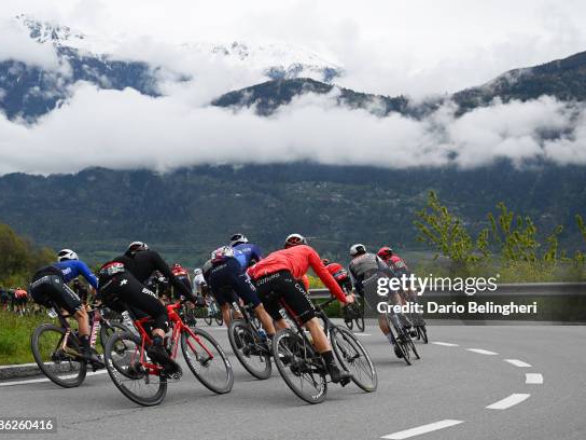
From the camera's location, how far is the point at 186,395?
9.39 m

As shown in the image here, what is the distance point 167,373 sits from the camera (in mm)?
8868

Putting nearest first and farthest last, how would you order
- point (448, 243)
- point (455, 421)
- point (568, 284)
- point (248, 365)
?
1. point (455, 421)
2. point (248, 365)
3. point (568, 284)
4. point (448, 243)

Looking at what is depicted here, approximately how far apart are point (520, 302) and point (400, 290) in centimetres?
891

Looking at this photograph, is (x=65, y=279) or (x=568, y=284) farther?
(x=568, y=284)

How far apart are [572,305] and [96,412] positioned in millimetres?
15032

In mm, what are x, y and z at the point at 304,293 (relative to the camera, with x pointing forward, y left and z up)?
(9046, -113, -736)

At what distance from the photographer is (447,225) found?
4581cm

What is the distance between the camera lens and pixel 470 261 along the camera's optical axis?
3220 cm

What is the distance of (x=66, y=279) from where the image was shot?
36.1 ft

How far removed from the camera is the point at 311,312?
8959 mm

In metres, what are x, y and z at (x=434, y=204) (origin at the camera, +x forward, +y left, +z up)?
(45.54, -7.12, 0.79)

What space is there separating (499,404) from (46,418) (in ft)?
13.5

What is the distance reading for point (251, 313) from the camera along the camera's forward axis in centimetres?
1197

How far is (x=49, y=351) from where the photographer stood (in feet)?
35.9

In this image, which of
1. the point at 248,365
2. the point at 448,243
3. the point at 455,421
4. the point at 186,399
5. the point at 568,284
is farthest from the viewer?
the point at 448,243

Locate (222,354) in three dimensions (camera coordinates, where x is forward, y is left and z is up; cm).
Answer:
(946, 73, -140)

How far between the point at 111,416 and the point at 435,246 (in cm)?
3869

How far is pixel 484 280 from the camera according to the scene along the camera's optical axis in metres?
23.7

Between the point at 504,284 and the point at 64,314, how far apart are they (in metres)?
13.2

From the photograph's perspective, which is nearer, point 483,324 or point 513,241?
point 483,324

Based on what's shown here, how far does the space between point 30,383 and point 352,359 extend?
3992 mm

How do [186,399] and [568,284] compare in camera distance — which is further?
[568,284]
